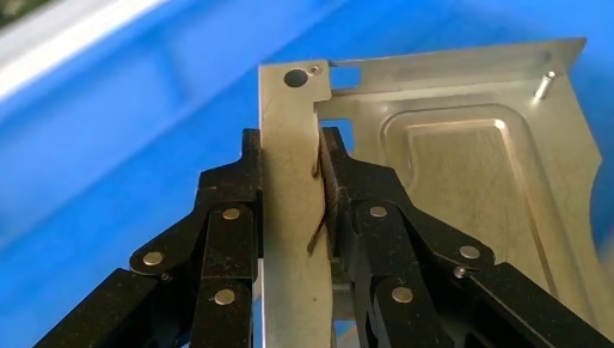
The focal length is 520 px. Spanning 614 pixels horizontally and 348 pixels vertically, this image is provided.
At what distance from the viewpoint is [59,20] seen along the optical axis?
442 mm

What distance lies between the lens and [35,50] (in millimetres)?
412

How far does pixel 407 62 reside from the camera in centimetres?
18.9

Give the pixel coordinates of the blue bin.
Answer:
(47, 153)

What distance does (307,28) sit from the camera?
361 millimetres

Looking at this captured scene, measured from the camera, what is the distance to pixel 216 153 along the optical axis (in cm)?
30.4

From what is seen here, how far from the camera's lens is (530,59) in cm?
19.4

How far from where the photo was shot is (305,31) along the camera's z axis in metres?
0.360
